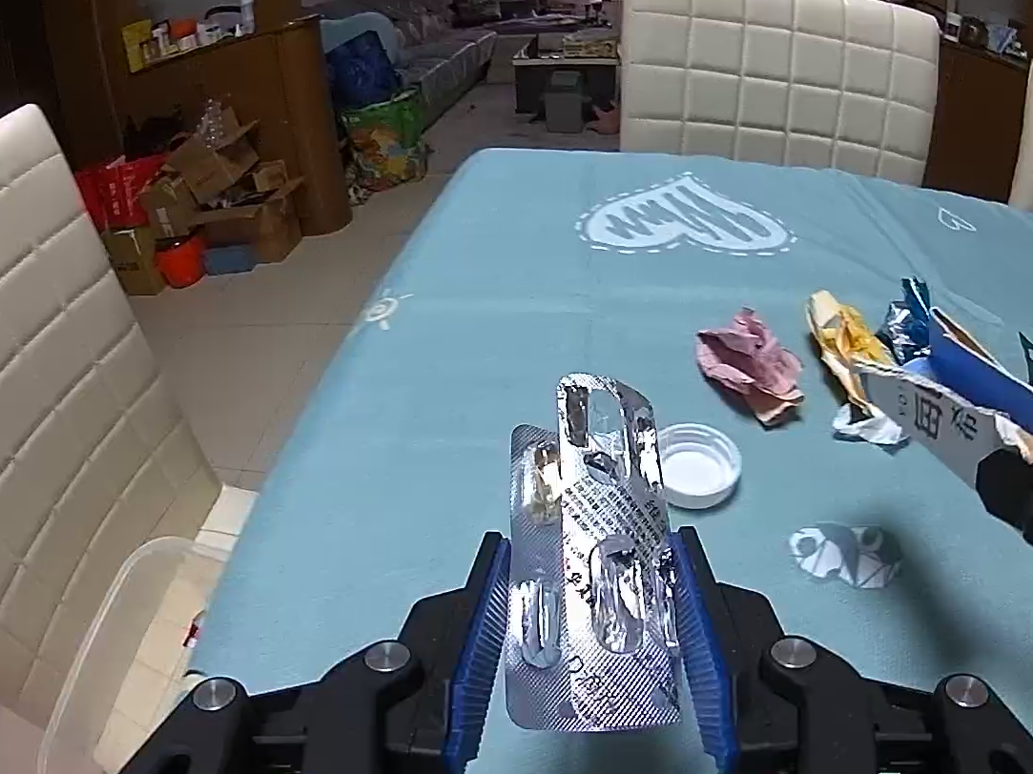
Judging by the image, how wide do you think the silver blister pack is (mm)? A rough figure will do. Say it as you would aloud.
Thirty millimetres.
what depth is the silver blister pack at
Use mm. A rough figure will do. Say it as you would aloud.
One hundred one millimetres.
